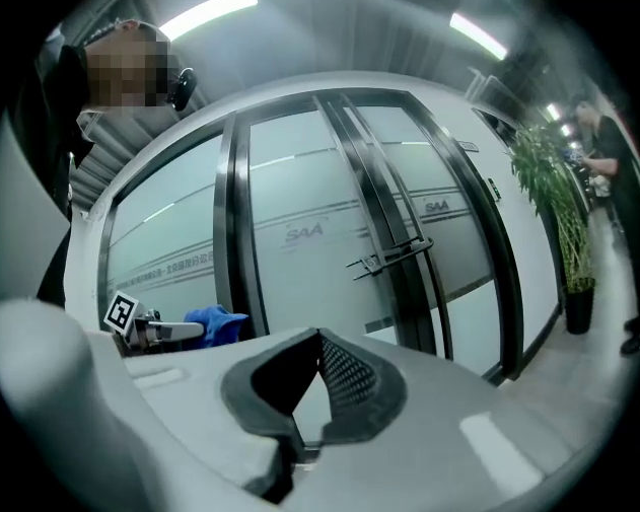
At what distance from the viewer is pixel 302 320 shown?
0.669 meters

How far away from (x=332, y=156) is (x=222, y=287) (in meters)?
0.945

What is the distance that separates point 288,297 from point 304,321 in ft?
0.444

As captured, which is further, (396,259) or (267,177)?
(267,177)

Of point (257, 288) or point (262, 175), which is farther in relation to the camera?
point (262, 175)

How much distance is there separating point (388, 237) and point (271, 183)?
716 millimetres

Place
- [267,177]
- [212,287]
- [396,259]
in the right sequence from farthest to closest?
[267,177] > [212,287] > [396,259]

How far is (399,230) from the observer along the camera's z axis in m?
0.720

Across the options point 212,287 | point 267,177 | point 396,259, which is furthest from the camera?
point 267,177

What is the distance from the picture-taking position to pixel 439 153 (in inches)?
33.30

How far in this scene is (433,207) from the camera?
762mm

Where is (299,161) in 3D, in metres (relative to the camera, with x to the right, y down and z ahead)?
(-0.124, -0.577, 0.840)

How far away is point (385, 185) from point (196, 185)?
4.137ft

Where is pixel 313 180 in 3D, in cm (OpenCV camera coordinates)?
(-3.4, -42.5, 80.9)

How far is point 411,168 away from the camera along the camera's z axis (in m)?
0.818

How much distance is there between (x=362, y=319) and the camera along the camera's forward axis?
0.662 metres

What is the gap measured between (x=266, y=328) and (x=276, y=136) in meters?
1.221

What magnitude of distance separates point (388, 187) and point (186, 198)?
4.406ft

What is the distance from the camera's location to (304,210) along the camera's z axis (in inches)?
30.47

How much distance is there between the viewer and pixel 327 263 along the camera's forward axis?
2.358 feet

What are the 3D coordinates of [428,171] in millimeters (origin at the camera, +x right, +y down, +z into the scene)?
(726, -561, 815)

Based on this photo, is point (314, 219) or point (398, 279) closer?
point (398, 279)

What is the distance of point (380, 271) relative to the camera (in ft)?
1.972
